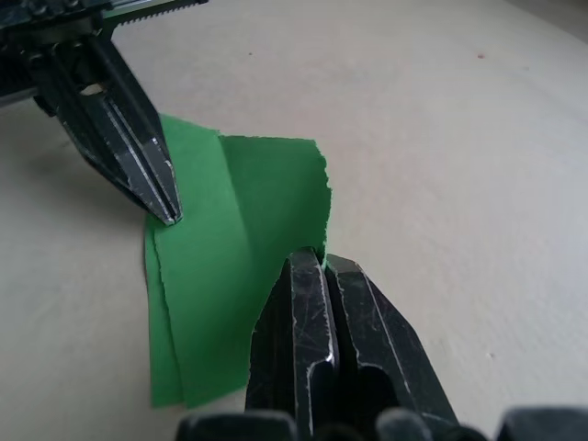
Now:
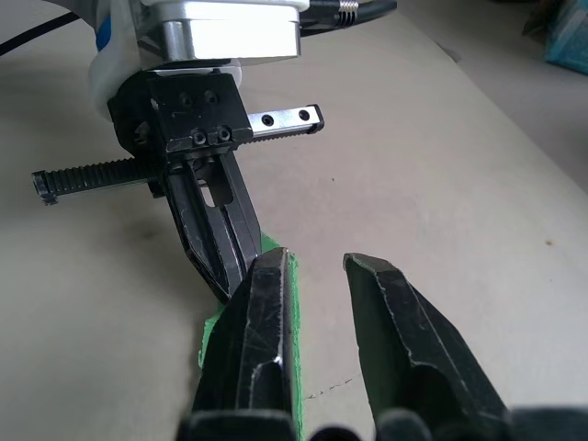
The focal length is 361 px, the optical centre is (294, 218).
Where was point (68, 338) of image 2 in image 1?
[24, 267]
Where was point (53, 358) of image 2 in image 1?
[14, 286]
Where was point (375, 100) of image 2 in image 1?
out of view
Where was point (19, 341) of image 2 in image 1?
out of view
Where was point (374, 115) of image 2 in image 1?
out of view
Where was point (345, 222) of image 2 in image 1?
[272, 86]
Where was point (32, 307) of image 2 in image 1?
out of view
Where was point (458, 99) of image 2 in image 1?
out of view
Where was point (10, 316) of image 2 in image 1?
out of view
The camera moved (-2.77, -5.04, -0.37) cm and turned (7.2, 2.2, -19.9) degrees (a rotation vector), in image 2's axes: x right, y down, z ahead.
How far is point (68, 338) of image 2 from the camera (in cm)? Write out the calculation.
In image 1: (24, 267)
Lens distortion: small
With the camera's turn undone = (24, 267) rotated by (-7.2, -2.2, 19.9) degrees = (-9, 213)
Shift in y = 213 - 338 = -125 px
Pixels from centre = 213 - 218 = -5 px
Depth = (focal length × move down - pixels from centre × move ahead) / shift = (361 × (-5.04) - (-5) × (-0.37)) / (-125) = (-1819.44 - 1.85) / (-125) = -1821.29 / (-125) = 14.6 cm
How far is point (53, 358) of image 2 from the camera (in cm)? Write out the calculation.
In image 1: (14, 286)
Lens distortion: small
With the camera's turn undone = (14, 286) rotated by (-7.2, -2.2, 19.9) degrees = (-28, 228)
Shift in y = 228 - 358 = -130 px
Pixels from centre = 228 - 218 = 10 px
Depth = (focal length × move down - pixels from centre × move ahead) / shift = (361 × (-5.04) - 10 × (-0.37)) / (-130) = (-1819.44 - (-3.7)) / (-130) = -1815.74 / (-130) = 14.0 cm
